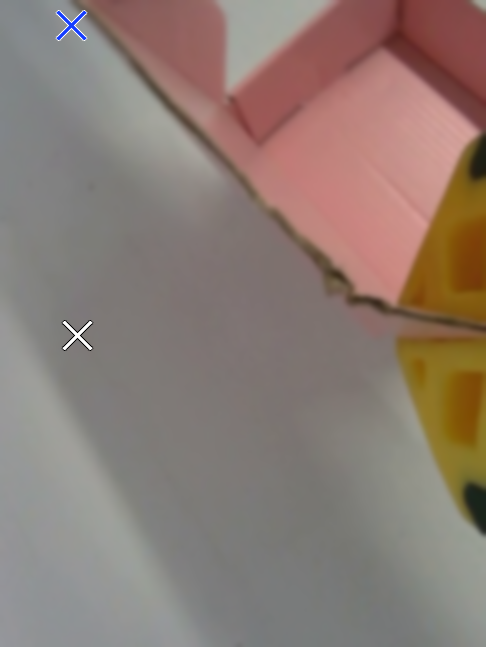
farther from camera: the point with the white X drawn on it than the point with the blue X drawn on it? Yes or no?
No.
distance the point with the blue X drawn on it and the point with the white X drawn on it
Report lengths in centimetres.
~22.8 cm.
